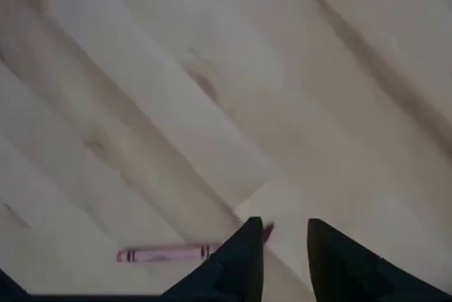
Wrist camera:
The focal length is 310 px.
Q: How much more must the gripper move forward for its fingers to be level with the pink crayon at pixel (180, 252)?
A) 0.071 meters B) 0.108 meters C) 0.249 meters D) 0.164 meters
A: B)
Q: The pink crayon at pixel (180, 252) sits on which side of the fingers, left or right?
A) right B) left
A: B)
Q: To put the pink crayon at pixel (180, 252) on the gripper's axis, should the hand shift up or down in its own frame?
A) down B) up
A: A)
